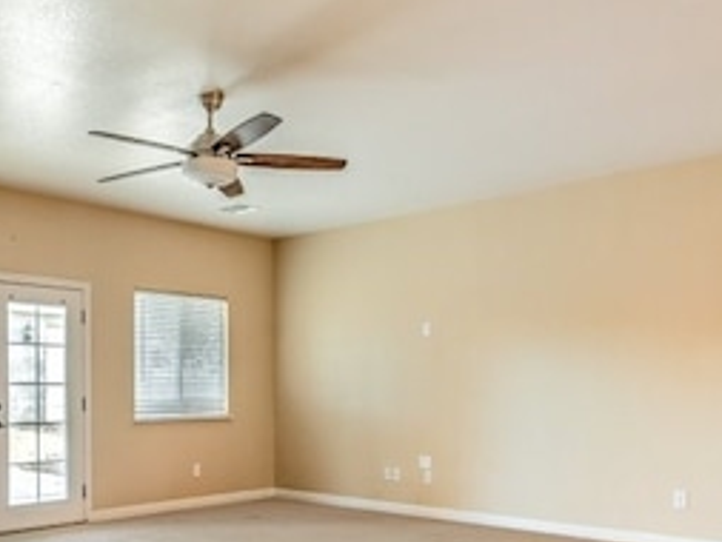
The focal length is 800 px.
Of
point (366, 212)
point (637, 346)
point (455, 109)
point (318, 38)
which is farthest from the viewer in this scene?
point (366, 212)

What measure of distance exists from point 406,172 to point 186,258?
2.46 m

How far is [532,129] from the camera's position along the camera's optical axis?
18.6 ft

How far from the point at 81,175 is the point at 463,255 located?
3.43 m

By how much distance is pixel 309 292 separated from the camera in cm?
854

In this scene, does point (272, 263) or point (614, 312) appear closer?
point (614, 312)

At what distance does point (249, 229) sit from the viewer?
27.3ft

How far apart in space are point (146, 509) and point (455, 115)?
4308mm

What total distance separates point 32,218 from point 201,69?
2.94 meters

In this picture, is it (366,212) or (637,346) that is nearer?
(637,346)

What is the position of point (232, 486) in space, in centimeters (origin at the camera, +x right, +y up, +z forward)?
(-131, -222, 796)

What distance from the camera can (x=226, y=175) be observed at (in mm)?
4555

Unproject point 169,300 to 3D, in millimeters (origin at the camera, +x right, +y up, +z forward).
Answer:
(-1853, -283, 7585)

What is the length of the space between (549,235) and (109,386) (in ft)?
12.8

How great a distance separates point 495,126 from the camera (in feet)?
18.2

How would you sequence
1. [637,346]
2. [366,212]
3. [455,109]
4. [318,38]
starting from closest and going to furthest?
[318,38] → [455,109] → [637,346] → [366,212]

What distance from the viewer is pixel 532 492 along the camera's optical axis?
6872 mm

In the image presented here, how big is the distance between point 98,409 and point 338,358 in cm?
258

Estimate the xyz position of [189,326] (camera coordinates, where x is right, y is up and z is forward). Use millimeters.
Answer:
(-1696, -545, 7757)

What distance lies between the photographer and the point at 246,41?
3.95m

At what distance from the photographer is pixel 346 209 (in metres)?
7.59

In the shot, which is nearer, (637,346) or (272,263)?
(637,346)

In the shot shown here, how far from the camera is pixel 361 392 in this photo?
314 inches
